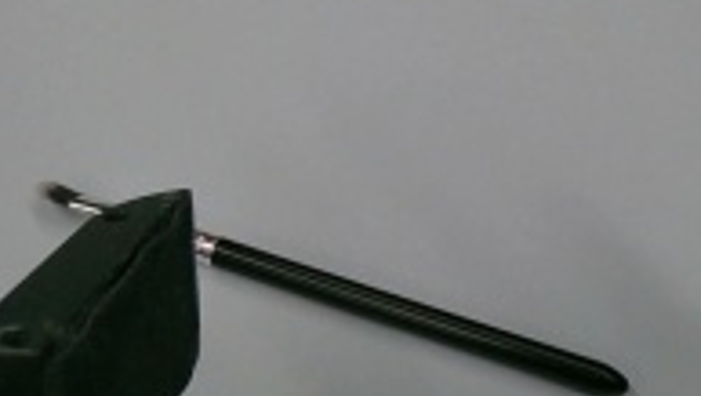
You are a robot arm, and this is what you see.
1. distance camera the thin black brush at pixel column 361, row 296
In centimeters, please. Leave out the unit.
18.8
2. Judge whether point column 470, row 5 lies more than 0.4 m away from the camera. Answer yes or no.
No
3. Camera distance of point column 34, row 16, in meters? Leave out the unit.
0.255
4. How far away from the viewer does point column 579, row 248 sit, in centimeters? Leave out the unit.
19.6
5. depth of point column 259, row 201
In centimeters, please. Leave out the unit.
21.0
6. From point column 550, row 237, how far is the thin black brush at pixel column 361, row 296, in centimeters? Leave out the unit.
5.1
